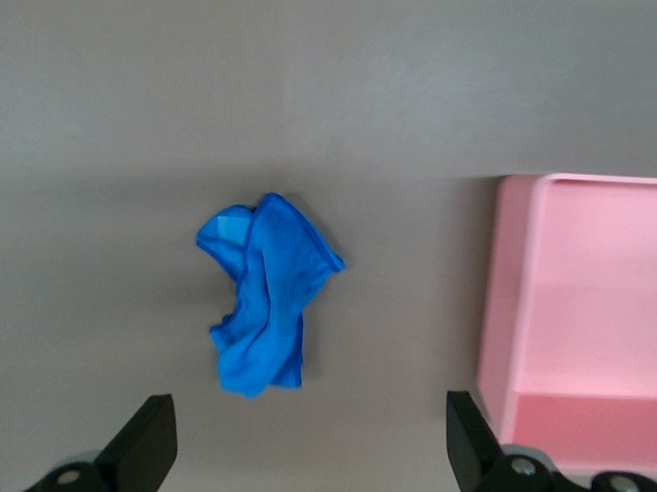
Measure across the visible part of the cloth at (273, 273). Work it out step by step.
True size ≈ 18.0 cm
Endpoints: (262, 199), (290, 388)
Apparent size = √((290 - 262)² + (388 - 199)²) = 191 px
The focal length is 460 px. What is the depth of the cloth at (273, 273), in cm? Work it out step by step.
Depth = focal length × true size / apparent size = 460 × 18.0 / 191 = 43.4 cm
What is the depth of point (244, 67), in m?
0.388
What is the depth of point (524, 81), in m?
0.391
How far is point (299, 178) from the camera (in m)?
0.410
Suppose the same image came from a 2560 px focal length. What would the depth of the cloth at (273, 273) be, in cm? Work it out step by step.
Depth = focal length × true size / apparent size = 2560 × 18.0 / 191 = 241.3 cm
